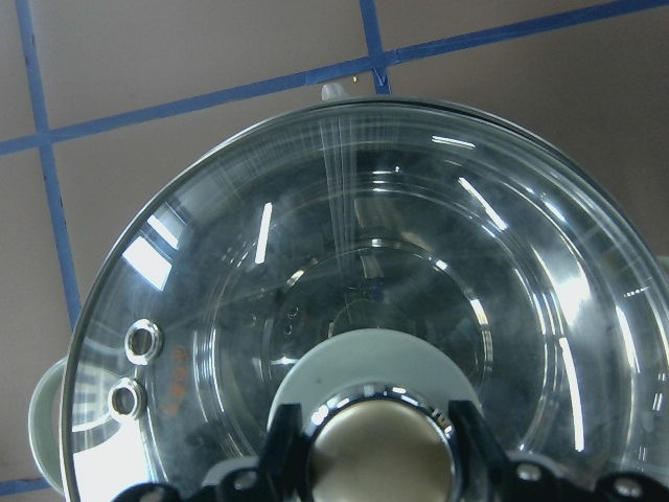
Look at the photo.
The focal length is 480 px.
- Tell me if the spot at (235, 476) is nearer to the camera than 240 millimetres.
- Yes.
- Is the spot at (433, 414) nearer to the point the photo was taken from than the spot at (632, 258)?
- Yes.
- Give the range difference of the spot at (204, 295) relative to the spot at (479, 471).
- 98 millimetres.
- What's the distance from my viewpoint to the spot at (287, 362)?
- 248 millimetres.
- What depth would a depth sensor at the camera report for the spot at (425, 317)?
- 259 millimetres.
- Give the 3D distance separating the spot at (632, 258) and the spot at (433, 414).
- 101 millimetres.
